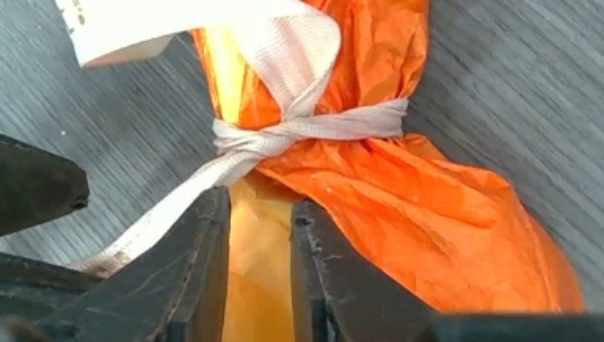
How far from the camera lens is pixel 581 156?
18.1 centimetres

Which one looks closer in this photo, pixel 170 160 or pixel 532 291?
pixel 532 291

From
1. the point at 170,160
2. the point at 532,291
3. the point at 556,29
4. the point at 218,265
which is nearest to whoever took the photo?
the point at 218,265

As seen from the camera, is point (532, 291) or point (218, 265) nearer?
point (218, 265)

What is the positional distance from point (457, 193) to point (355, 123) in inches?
1.12

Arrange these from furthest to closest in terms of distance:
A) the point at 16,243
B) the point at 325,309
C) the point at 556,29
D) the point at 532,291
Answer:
the point at 16,243 > the point at 556,29 > the point at 532,291 > the point at 325,309

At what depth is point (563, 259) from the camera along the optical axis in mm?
171

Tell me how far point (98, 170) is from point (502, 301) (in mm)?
138

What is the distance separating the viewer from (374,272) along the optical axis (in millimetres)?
100

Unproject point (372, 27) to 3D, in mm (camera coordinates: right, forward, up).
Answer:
(16, 159, 34)

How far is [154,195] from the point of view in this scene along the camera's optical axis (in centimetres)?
22.2

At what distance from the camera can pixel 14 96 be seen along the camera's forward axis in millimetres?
233

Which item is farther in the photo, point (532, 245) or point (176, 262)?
point (532, 245)

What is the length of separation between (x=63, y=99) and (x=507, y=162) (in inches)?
5.69

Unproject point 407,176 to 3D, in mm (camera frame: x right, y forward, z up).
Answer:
(25, 162, -1)

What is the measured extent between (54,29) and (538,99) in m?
0.16

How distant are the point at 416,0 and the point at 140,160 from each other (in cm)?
10.6

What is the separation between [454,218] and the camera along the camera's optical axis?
15.6 cm

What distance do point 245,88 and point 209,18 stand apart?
2.0 centimetres

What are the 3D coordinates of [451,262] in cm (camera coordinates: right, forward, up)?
(3.3, 15.4, -2.0)

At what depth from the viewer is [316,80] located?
150 mm

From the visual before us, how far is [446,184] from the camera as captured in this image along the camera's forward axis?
0.521 feet

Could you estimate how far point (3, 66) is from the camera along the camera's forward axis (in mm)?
233
